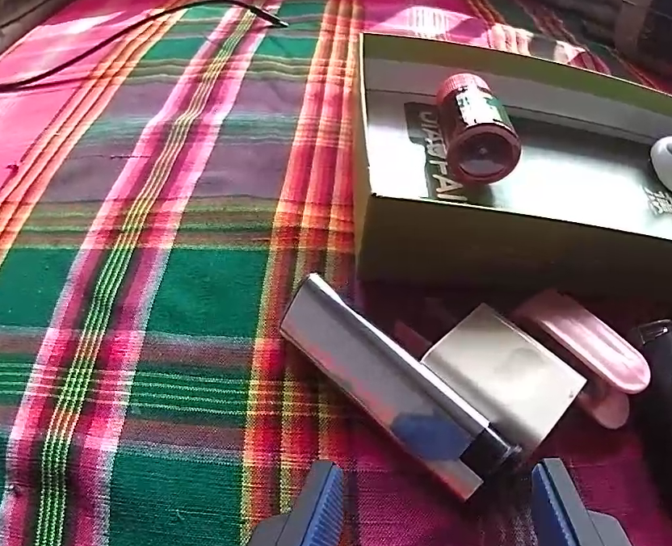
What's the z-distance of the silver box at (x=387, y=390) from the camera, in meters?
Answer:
0.127
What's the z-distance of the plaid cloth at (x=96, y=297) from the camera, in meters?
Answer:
0.162
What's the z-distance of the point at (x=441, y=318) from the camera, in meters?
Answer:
0.162
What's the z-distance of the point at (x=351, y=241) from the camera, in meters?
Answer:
0.182
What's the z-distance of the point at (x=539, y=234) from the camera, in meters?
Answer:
0.148
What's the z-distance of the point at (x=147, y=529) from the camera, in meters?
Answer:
0.112
